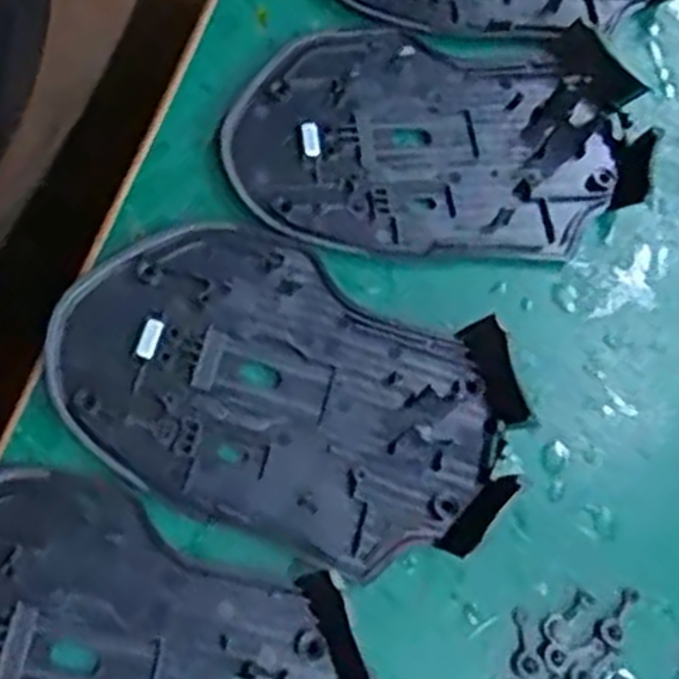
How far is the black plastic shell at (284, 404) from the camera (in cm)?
23.4
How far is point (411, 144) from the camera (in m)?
0.261
